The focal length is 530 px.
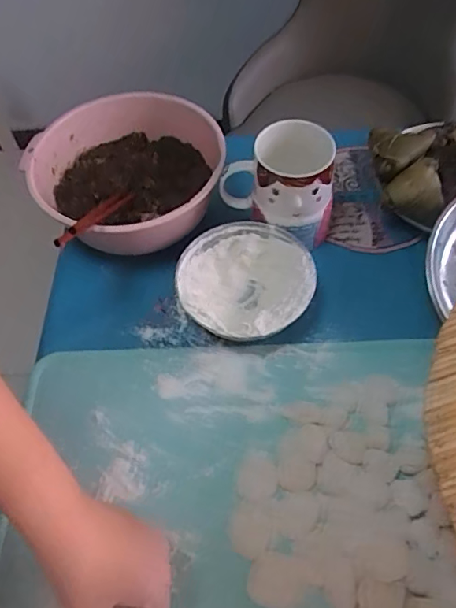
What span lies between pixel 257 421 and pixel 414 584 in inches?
7.19

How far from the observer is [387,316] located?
0.557 metres

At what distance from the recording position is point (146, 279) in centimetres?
62.1

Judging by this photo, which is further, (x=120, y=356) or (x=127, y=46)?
(x=127, y=46)

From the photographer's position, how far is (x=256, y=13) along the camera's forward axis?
980 millimetres

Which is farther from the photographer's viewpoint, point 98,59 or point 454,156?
point 98,59

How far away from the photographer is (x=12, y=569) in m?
0.457

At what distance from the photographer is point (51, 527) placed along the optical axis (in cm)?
36.5

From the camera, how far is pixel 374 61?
1.051 meters

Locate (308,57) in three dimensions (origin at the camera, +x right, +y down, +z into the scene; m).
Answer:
(0.162, -0.497, 1.049)

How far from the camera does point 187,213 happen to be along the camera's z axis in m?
0.555

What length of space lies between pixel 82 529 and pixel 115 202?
0.342 m

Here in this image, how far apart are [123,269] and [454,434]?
40.7 centimetres

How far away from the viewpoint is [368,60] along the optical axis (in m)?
1.047

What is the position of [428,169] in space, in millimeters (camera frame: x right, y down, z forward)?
(215, -144, 558)

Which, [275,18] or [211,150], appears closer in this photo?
[211,150]

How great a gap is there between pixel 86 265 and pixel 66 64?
112.4 cm

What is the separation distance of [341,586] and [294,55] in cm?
93.2

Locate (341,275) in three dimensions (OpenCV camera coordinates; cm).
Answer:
(12.8, -3.3, 59.7)

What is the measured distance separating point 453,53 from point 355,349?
85.8cm

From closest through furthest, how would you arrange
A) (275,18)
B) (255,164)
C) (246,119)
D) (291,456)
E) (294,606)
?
(294,606), (291,456), (255,164), (275,18), (246,119)

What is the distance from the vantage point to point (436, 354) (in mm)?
410

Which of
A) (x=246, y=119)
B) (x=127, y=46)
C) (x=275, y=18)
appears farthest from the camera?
(x=127, y=46)
